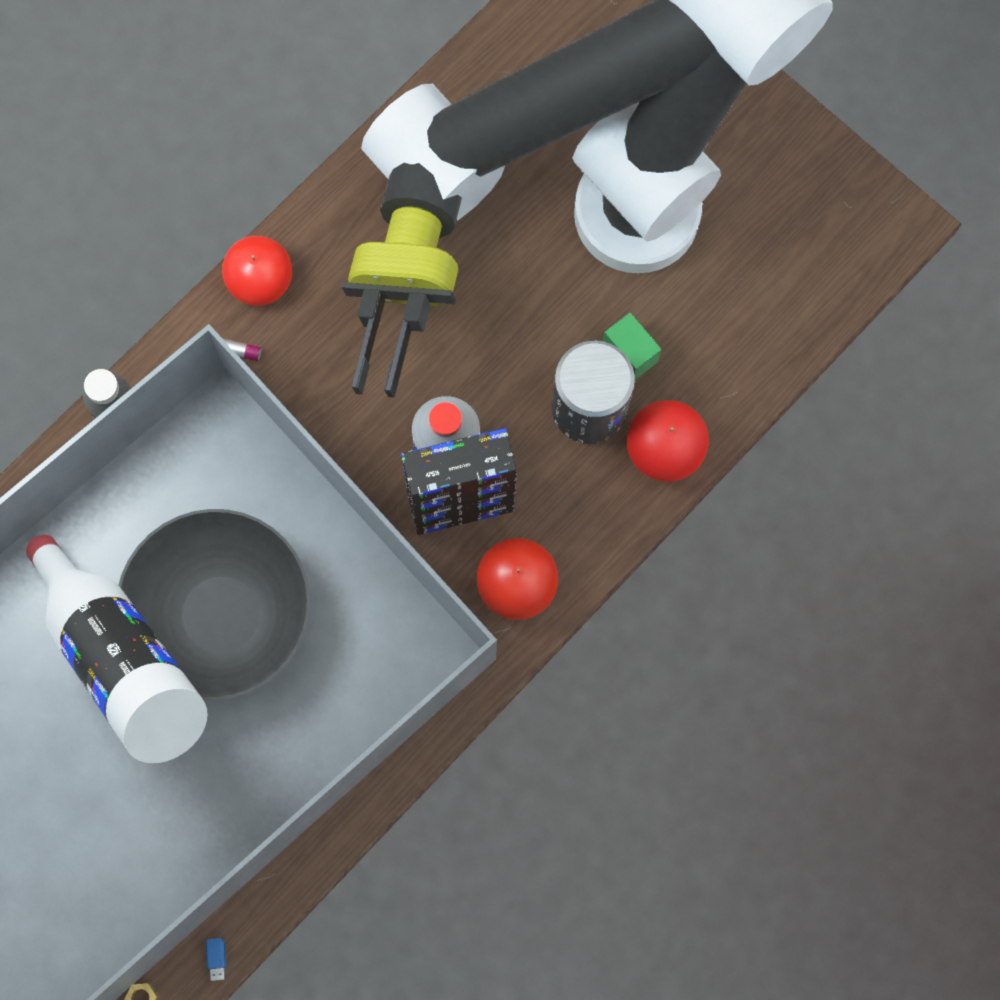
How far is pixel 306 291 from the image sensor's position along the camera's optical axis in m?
2.047

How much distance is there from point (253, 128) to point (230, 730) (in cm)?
122.6

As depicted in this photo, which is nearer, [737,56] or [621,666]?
[737,56]

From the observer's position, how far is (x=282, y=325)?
2039 mm

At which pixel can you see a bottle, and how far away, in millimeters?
(118,658), 1764 millimeters

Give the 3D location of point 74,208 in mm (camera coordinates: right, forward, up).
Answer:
(-597, 2886, 409)

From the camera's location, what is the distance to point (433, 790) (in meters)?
2.709

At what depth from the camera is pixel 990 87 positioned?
2940 millimetres

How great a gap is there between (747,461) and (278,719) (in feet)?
3.466

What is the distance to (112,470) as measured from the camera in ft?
6.567

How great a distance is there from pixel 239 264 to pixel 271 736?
0.455 m

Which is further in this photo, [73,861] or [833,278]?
[833,278]

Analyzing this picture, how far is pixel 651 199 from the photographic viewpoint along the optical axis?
1.897m

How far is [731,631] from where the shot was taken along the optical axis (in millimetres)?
2760

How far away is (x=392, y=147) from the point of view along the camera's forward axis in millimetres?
1968

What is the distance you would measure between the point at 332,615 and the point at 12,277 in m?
1.113

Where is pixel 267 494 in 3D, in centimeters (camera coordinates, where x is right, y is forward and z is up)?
(-22.6, 199.8, 0.5)

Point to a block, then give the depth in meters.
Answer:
[634,344], 1.993 meters

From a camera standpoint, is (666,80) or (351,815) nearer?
(666,80)
